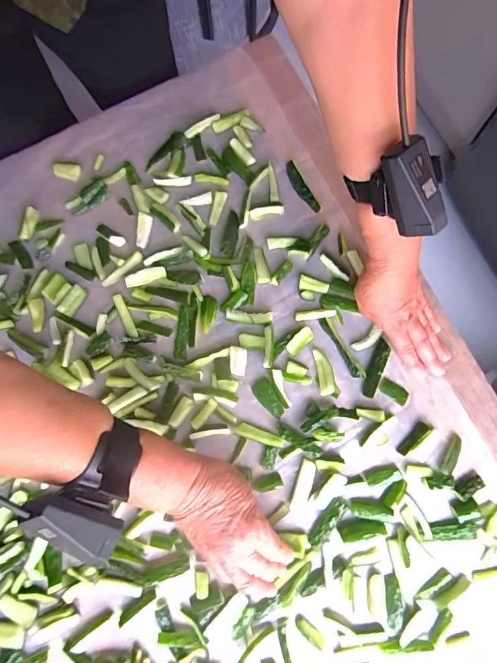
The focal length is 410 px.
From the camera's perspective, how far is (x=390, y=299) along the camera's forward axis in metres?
0.398

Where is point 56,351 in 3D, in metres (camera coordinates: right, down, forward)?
(-0.222, 0.023, 0.486)

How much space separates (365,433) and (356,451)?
22 mm

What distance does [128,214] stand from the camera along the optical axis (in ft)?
1.688

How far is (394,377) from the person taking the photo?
0.460 m

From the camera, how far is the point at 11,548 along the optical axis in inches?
17.71

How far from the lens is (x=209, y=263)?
49.0 centimetres

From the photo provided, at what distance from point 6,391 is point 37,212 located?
318mm

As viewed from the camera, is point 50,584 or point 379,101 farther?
point 50,584

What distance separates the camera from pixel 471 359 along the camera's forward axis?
0.452 meters

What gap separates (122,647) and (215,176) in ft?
1.751

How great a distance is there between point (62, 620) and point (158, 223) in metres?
0.447

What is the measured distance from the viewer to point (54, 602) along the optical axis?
0.448m

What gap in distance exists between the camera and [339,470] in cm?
44.2

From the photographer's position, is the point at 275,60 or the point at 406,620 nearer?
the point at 406,620

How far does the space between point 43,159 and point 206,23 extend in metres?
0.530

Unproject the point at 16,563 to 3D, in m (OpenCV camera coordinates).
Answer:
(-0.247, 0.248, 0.456)

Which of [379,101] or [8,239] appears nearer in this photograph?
[379,101]

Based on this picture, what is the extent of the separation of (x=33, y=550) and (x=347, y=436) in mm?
356

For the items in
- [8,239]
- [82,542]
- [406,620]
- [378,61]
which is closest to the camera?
[378,61]

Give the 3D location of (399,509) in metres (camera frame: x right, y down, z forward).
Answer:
(0.163, 0.190, 0.433)

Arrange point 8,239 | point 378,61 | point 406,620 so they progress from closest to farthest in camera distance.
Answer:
point 378,61 < point 406,620 < point 8,239

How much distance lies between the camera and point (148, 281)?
49.9cm
